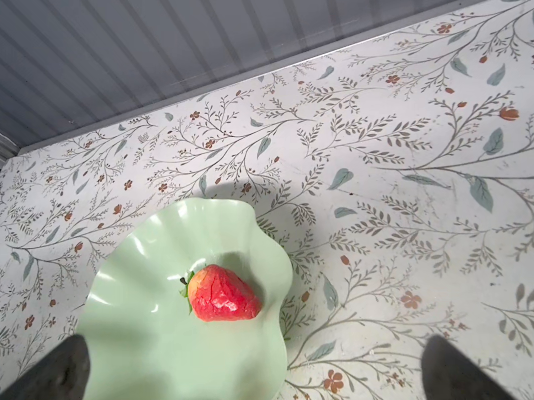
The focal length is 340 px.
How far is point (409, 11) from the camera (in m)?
0.488
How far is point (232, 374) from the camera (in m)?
0.309
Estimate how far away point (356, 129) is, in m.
0.401
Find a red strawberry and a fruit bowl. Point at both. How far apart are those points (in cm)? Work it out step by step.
Red strawberry: at (221, 296), depth ≈ 30.3 cm
Fruit bowl: at (185, 375), depth ≈ 32.6 cm
Difference in the image plane ≈ 8.9 cm
Depth difference = 32.6 − 30.3 = 2.3 cm
Straight-line distance = √(difference in the image plane² + depth difference²) = √(8.9² + 2.3²) = 9.2 cm
